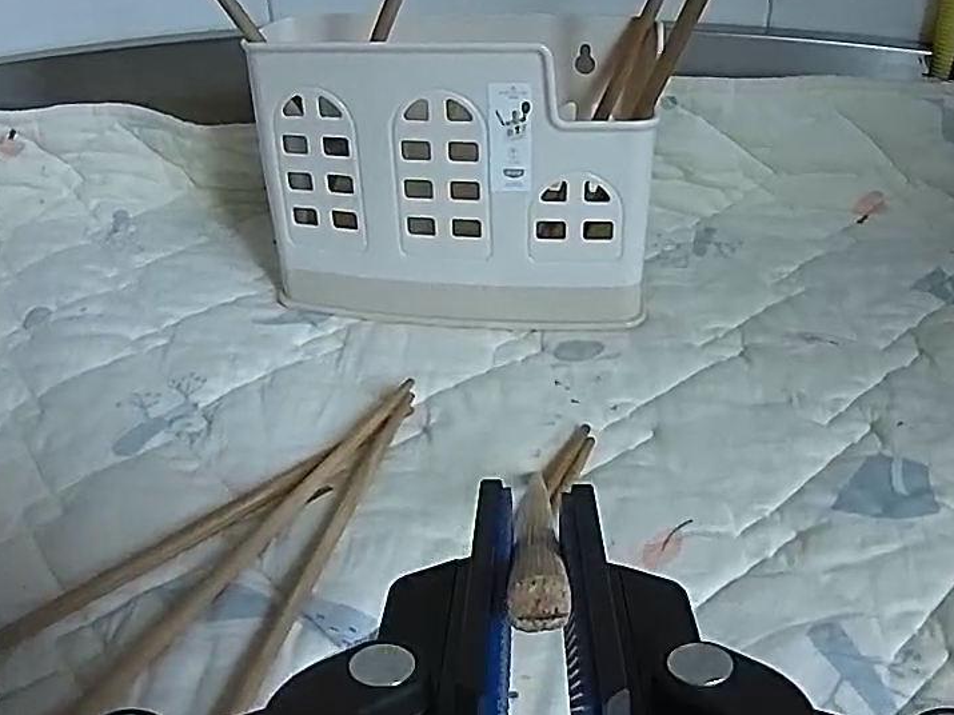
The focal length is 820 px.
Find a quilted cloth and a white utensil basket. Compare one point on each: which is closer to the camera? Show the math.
Quilted cloth: pixel (857, 432), depth ≈ 33.0 cm
White utensil basket: pixel (442, 180), depth ≈ 37.3 cm
Depths: 33.0 < 37.3
Closer to the camera: quilted cloth
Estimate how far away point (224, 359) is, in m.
0.383
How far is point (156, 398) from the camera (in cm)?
35.8
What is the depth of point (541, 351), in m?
0.389
